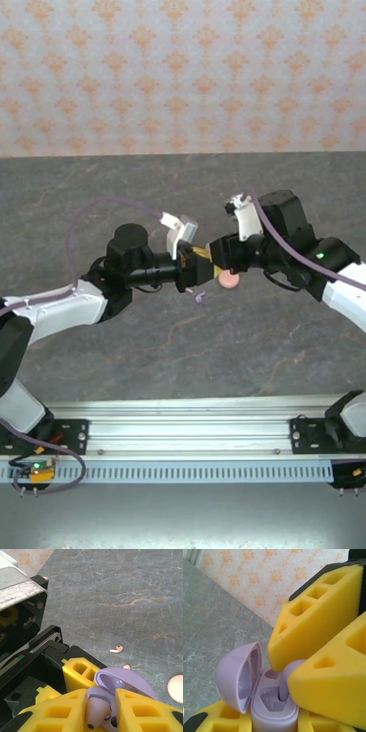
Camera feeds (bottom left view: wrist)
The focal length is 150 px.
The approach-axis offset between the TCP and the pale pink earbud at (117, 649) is 0.234 metres.
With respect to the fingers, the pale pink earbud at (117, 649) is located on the right.
